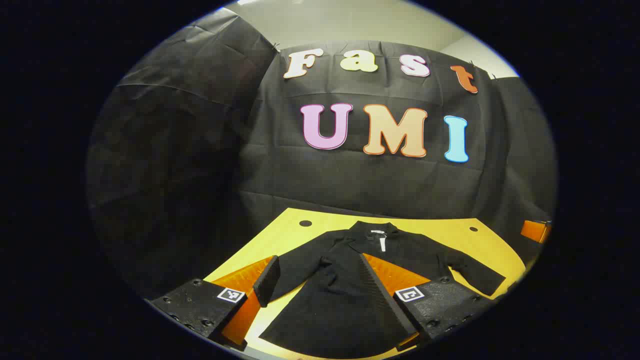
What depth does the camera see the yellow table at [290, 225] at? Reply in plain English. The photo places the yellow table at [290, 225] at a depth of 56.3 cm.
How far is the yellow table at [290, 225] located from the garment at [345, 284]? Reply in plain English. The distance from the yellow table at [290, 225] to the garment at [345, 284] is 33.9 cm.
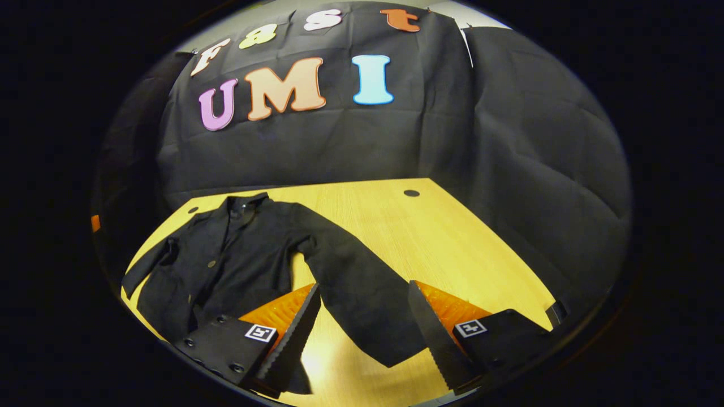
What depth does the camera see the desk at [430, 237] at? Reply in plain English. The photo places the desk at [430, 237] at a depth of 36.7 cm.
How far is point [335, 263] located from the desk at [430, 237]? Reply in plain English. The distance from point [335, 263] to the desk at [430, 237] is 20.2 cm.
